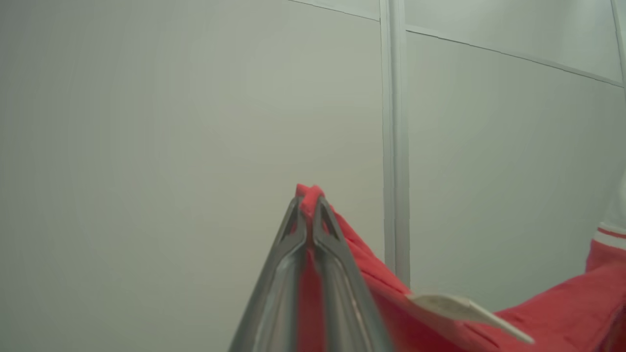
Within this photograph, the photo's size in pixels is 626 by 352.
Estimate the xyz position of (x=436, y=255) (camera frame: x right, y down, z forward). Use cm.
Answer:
(30.6, 17.0, 59.0)

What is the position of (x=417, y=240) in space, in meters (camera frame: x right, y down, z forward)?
(0.253, 0.128, 0.577)

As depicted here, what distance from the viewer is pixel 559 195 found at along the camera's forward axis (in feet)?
2.341

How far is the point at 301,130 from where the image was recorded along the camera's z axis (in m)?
0.509

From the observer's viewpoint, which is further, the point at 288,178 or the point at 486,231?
the point at 486,231

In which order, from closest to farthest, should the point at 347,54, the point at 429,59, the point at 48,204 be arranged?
the point at 48,204
the point at 347,54
the point at 429,59

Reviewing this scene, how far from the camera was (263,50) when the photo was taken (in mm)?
494

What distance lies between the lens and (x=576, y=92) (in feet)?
2.488

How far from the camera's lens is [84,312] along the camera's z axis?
1.241 feet

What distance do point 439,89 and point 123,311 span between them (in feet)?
2.704

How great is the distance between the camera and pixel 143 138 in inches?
16.54

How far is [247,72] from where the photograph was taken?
18.96 inches

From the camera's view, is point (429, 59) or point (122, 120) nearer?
point (122, 120)

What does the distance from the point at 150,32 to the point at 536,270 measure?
112.1 cm

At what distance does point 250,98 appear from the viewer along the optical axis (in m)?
0.481

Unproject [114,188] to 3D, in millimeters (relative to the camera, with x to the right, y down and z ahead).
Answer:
(-340, 2, 403)

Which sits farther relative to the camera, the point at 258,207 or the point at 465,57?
the point at 465,57

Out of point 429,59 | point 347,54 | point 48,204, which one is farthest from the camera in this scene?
point 429,59

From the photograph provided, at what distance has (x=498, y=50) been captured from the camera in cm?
67.1

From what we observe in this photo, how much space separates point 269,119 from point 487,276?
684 mm

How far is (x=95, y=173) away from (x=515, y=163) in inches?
38.84

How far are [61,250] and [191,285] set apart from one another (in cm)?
21.5

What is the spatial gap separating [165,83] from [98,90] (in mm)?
109
